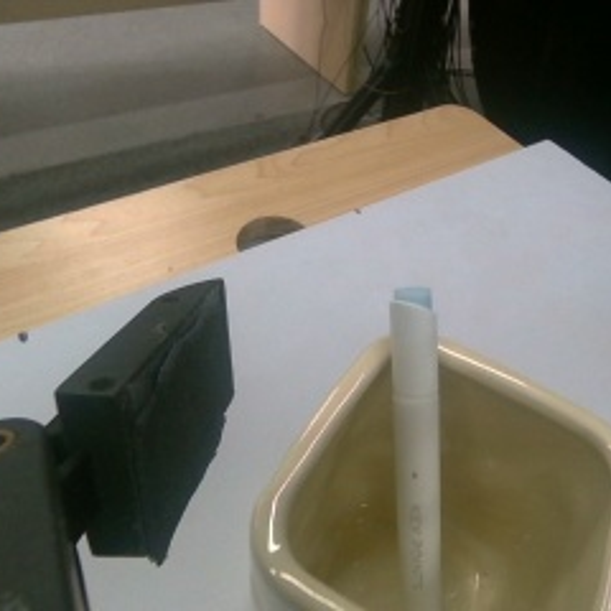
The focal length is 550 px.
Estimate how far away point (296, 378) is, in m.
0.271
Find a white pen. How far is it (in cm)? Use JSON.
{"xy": [418, 434], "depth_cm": 15.1}
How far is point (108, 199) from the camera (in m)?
1.370
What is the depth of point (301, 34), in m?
1.980
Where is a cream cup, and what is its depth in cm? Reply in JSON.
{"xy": [589, 441], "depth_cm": 14.7}
